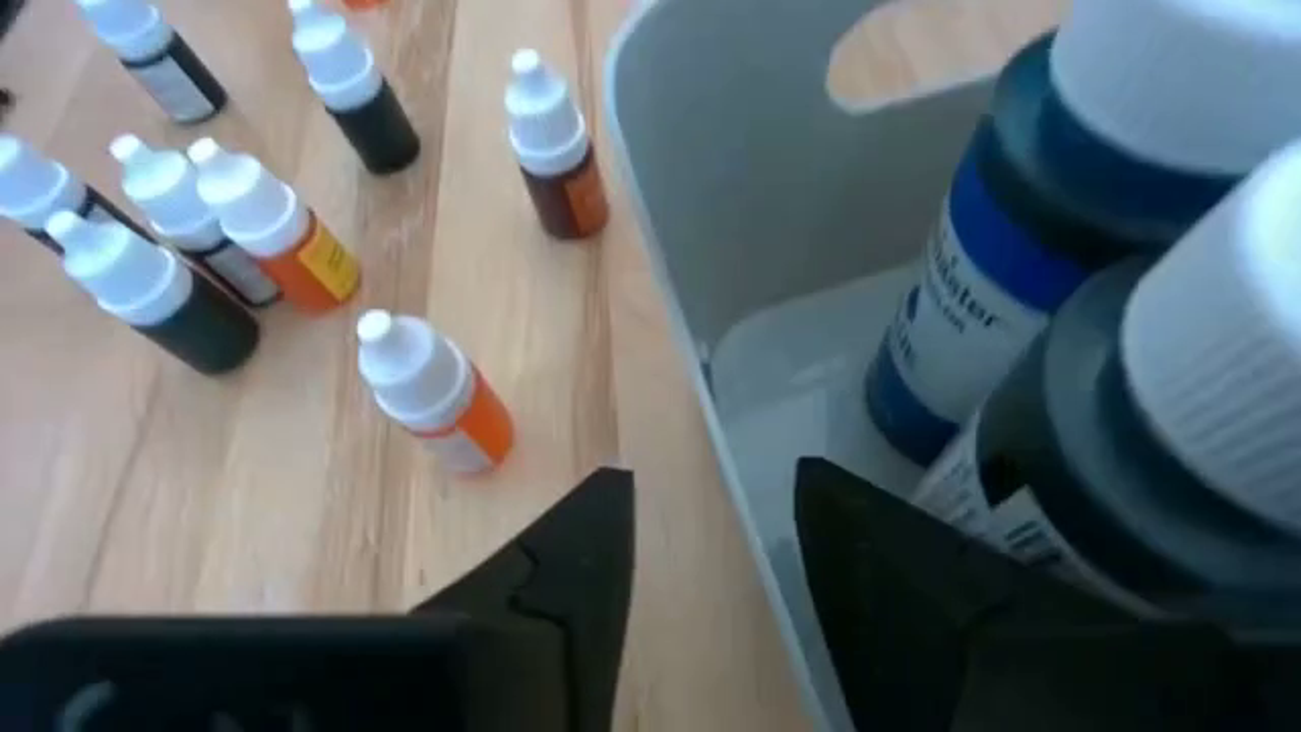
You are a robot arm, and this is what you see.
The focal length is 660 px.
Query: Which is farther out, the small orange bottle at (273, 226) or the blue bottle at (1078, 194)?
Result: small orange bottle
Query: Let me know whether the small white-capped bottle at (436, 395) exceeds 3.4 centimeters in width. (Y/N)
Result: N
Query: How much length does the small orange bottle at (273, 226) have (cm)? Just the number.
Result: 4.7
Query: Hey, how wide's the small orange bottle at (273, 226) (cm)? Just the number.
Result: 1.6
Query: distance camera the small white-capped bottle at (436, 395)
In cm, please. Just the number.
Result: 12.1
